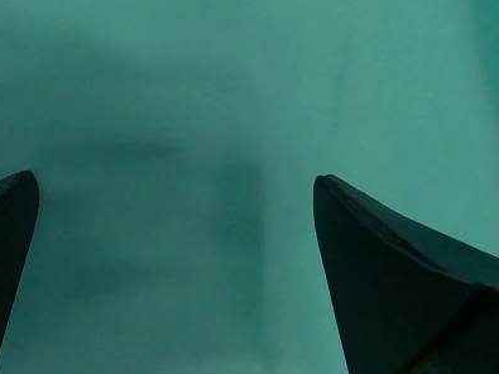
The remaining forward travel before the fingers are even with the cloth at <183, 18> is 5 cm.
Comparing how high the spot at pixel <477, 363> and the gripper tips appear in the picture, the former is lower.
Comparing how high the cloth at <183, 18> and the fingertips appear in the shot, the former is higher.
